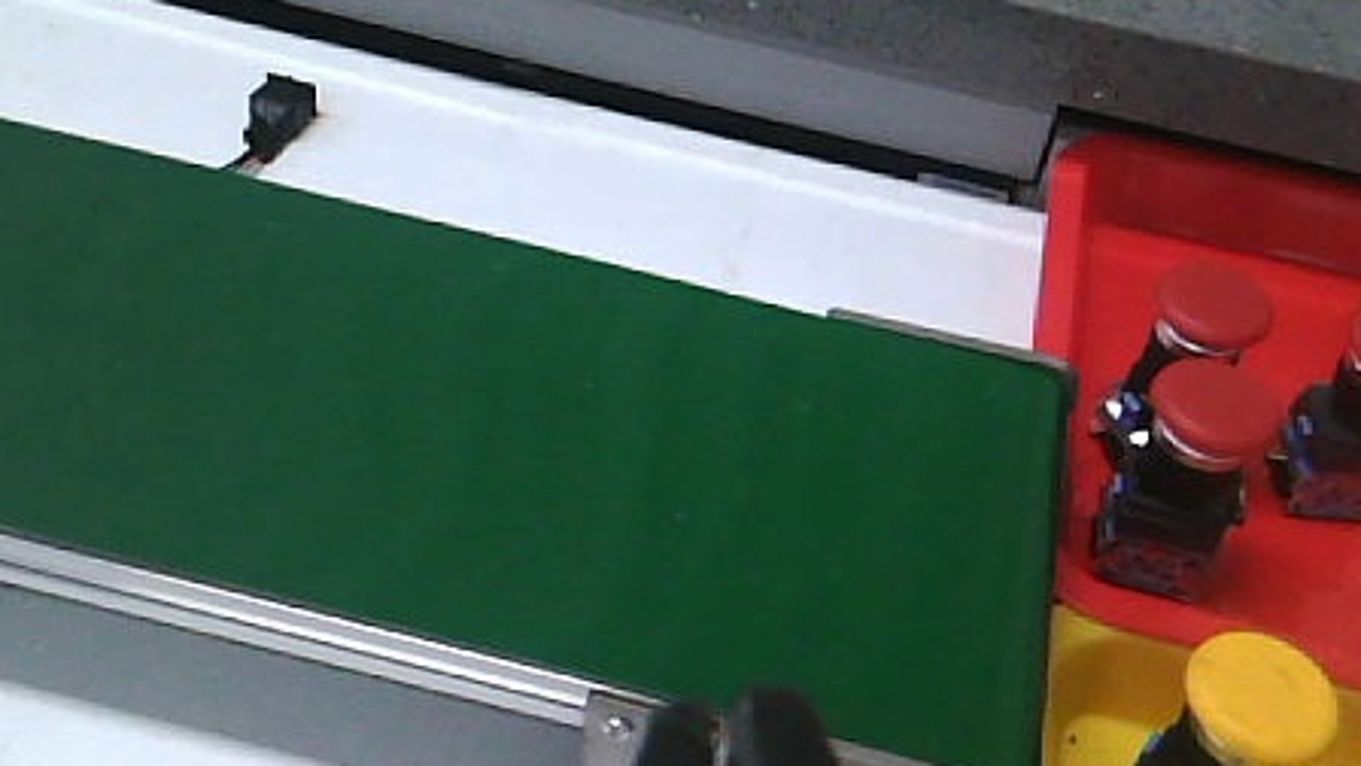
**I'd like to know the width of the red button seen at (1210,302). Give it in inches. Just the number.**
1.4

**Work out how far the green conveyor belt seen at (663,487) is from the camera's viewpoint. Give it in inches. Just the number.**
16.0

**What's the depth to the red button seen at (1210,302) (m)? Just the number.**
0.472

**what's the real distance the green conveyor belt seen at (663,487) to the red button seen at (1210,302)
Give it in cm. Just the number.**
19.0

